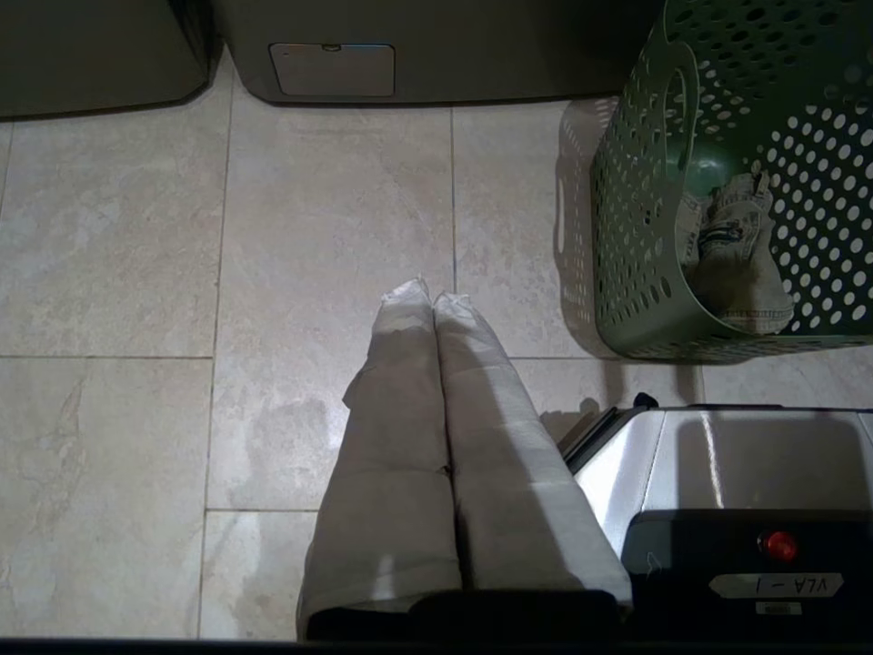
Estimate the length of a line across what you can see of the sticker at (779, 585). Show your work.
True size ≈ 11.9 cm
Endpoints: (709, 585), (840, 585)
Size in the image = 840 - 709 = 131 px
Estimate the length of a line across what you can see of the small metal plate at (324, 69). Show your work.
True size ≈ 16.7 cm
Endpoints: (275, 69), (394, 69)
Size in the image = 394 - 275 = 119 px
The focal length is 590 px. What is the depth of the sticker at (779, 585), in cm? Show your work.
Depth = focal length · true size / size in the image = 590 · 11.9 / 131 = 53.6 cm
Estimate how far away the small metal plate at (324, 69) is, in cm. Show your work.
Depth = focal length · true size / size in the image = 590 · 16.7 / 119 = 82.8 cm
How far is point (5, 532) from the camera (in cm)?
82.7
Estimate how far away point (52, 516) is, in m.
0.829
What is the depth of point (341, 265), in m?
0.875
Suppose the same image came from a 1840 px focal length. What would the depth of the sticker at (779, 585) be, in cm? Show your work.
Depth = focal length · true size / size in the image = 1840 · 11.9 / 131 = 167.1 cm
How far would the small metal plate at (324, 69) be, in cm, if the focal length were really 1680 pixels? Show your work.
Depth = focal length · true size / size in the image = 1680 · 16.7 / 119 = 235.8 cm
